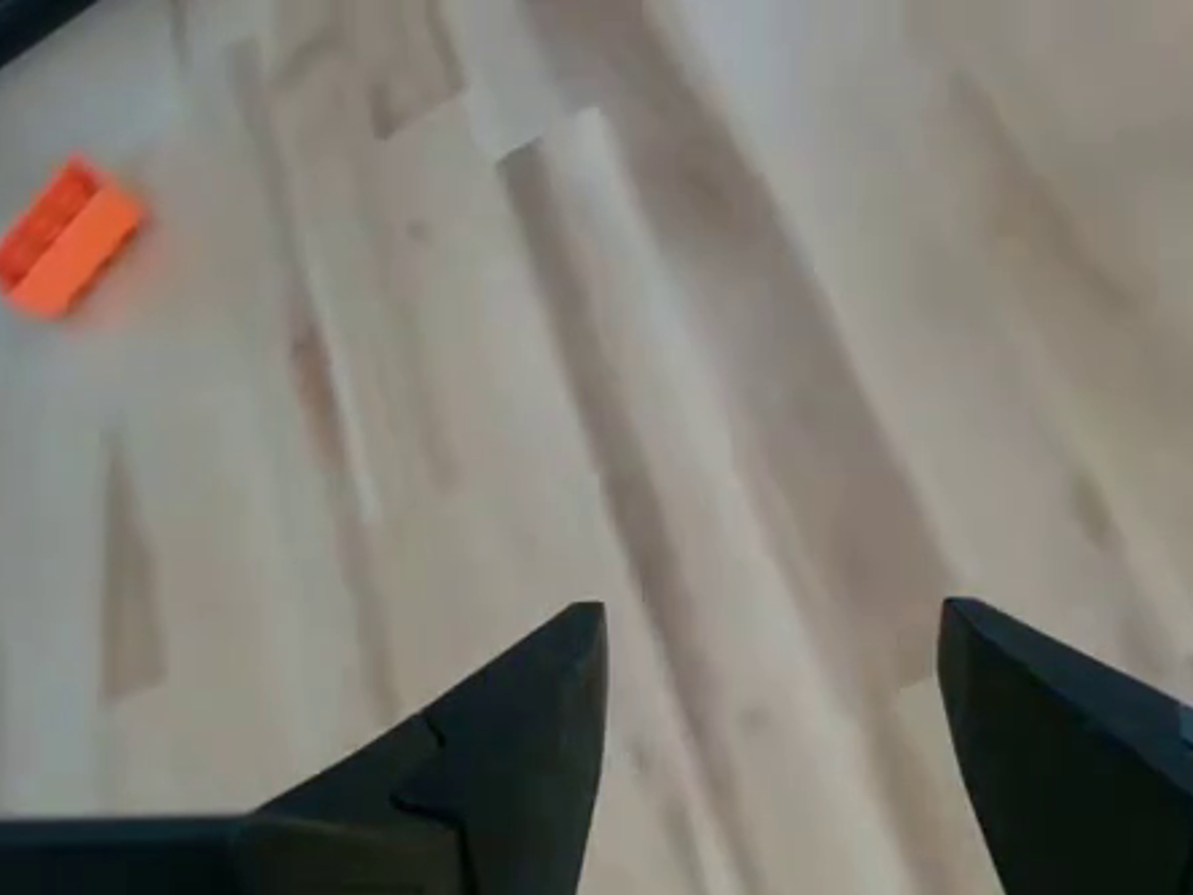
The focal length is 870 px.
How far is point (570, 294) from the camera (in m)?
0.298
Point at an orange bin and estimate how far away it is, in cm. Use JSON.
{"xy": [79, 224], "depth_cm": 36.0}
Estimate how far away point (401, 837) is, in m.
0.054
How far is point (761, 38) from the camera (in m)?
0.298
